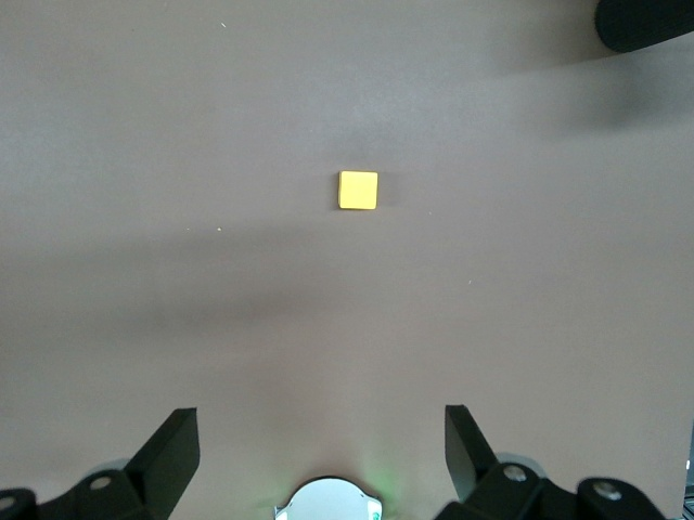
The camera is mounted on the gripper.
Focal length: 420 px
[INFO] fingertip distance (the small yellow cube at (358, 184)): 44.2 centimetres
